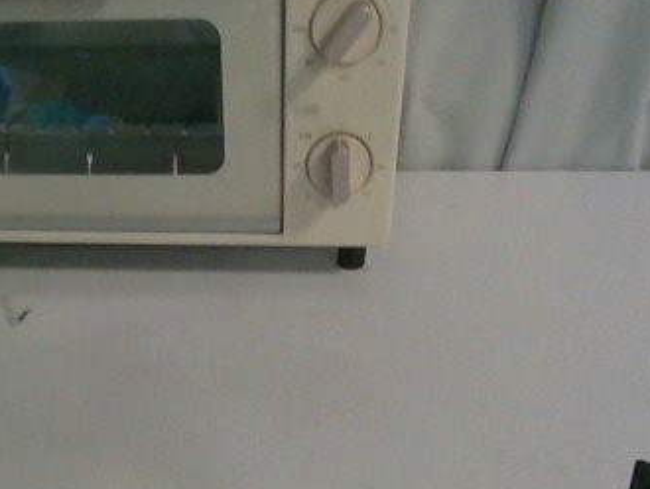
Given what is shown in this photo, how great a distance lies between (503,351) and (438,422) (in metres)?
0.095

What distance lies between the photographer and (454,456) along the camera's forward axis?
0.408m

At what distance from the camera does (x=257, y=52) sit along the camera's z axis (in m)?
0.467

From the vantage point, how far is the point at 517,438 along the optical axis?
426mm

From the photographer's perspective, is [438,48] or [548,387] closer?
[548,387]

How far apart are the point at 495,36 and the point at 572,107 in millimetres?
88

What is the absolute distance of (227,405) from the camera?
1.403ft

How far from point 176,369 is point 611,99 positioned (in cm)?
41.6

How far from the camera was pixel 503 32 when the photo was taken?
63.2 centimetres

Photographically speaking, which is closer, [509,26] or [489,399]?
[489,399]

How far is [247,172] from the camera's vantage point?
48.4 centimetres

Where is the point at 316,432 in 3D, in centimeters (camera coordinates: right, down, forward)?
(-0.5, 10.0, 41.4)

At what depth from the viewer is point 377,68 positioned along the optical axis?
1.531 ft

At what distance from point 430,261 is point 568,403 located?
6.99 inches

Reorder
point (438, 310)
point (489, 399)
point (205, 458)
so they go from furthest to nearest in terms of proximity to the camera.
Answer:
point (438, 310) > point (489, 399) > point (205, 458)

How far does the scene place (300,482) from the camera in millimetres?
384

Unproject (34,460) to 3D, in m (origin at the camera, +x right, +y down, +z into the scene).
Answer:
(-0.150, 0.112, 0.384)

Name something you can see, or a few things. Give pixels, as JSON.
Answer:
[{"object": "oven", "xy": [71, 79]}]
